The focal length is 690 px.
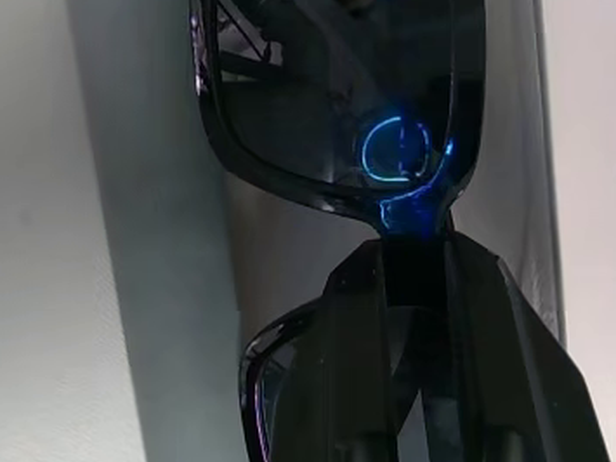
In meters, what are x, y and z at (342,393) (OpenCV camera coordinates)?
(0.005, 0.021, 0.089)

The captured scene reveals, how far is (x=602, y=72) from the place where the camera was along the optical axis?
20.9 centimetres

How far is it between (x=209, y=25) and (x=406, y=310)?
6.2cm

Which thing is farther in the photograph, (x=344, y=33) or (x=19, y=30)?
(x=19, y=30)

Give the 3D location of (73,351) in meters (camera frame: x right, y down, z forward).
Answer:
(-0.053, 0.027, 0.160)

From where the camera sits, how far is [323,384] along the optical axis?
0.302ft

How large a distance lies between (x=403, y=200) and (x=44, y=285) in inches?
3.38

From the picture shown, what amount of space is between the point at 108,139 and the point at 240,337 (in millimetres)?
58

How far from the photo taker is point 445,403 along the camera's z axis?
0.120 m

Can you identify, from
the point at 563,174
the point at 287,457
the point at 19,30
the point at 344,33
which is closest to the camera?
the point at 287,457

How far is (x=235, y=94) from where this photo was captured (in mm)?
124

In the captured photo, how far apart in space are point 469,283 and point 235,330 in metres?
0.081

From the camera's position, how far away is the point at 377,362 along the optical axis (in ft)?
0.310

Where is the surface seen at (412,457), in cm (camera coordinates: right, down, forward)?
(1.9, 4.1, 12.2)

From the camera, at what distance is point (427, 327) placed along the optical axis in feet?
0.395

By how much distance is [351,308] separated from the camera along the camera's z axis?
0.348 ft

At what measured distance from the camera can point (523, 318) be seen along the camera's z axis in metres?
0.100

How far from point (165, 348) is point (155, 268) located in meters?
0.020

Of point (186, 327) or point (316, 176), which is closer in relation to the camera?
point (316, 176)

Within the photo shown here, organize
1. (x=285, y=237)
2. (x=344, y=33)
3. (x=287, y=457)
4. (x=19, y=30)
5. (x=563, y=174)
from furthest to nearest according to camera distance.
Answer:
1. (x=563, y=174)
2. (x=285, y=237)
3. (x=19, y=30)
4. (x=344, y=33)
5. (x=287, y=457)

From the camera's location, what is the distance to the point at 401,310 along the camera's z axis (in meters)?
0.121

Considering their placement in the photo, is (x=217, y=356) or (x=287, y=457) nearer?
(x=287, y=457)

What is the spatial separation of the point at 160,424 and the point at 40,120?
2.98 inches
